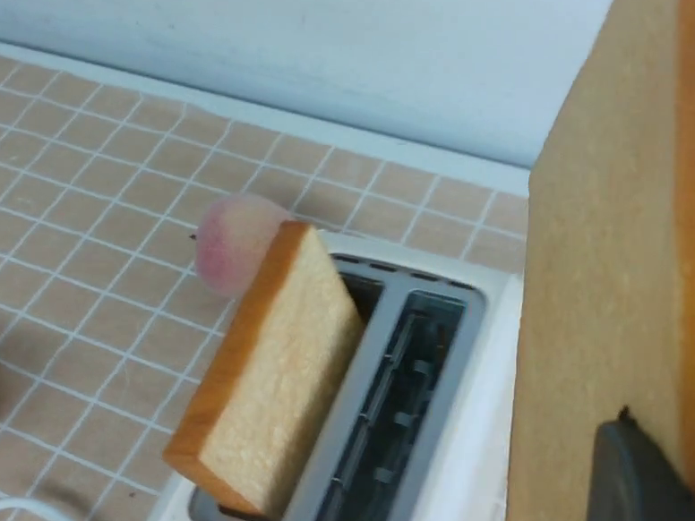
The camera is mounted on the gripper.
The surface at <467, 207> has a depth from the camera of 0.622 m.
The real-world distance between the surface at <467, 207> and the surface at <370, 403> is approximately 0.299 m.
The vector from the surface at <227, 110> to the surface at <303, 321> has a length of 0.440 m.
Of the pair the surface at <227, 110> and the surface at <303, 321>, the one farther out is the surface at <227, 110>.
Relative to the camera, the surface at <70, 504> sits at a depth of 0.533 m.
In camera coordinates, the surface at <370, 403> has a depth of 0.354 m.
